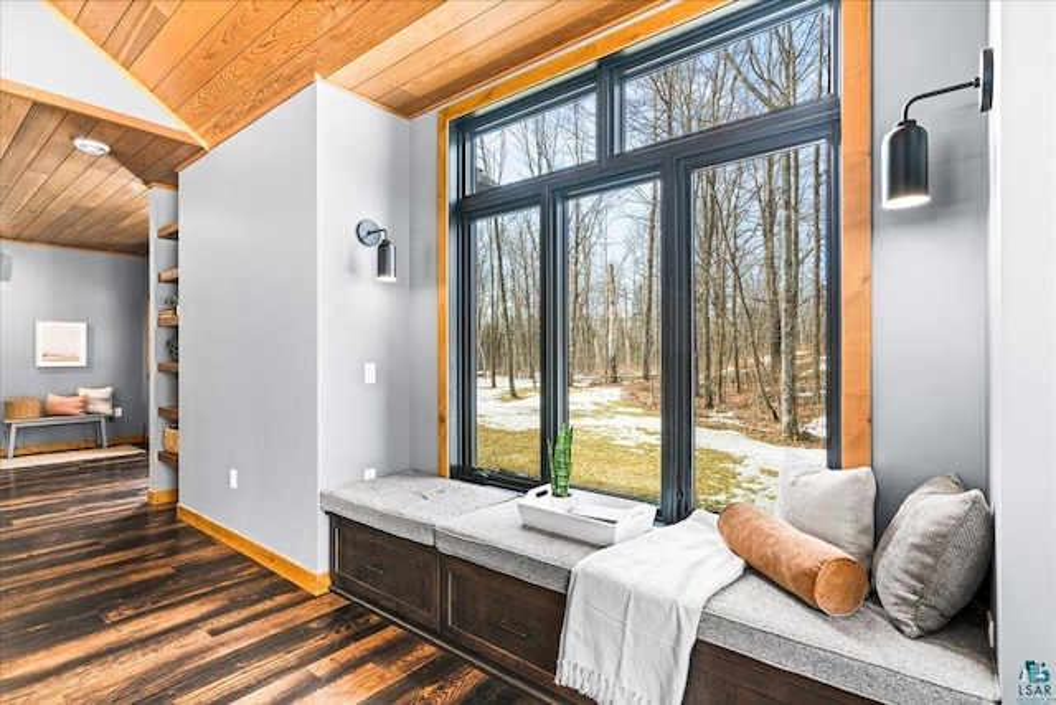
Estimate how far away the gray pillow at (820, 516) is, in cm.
174.9
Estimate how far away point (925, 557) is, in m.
1.39
